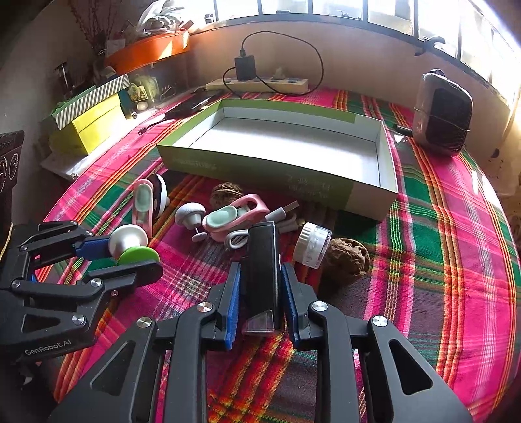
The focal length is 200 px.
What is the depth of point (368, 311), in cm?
10.9
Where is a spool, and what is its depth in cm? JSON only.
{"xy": [128, 240], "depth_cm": 12.1}
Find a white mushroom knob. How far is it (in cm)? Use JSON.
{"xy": [190, 215], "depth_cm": 14.7}
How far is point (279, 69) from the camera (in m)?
0.392
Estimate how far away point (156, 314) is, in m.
0.117
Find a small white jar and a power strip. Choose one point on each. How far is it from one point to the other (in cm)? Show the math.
Small white jar: at (313, 242), depth ≈ 11.7 cm
Power strip: at (260, 85), depth ≈ 39.4 cm
Gap across the image ≈ 32.5 cm
Depth gap = 39.4 - 11.7 = 27.7 cm
Straight-line distance = √(gap across the image² + depth gap²) = √(32.5² + 27.7²) = 42.7 cm
